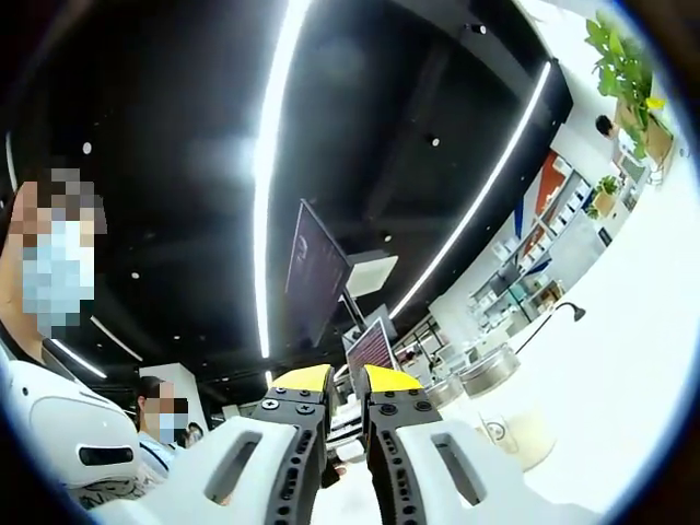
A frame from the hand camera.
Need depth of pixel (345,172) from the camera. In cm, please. Maybe 226.5cm.
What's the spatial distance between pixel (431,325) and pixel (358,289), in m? Just about 2.410m.
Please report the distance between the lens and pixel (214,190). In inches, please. Pixel (214,190) sits about 71.5in away.
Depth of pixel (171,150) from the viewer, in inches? Roughly 52.6in from the viewpoint.
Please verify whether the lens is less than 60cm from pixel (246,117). nope
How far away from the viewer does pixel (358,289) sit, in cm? Close to 370.5cm.
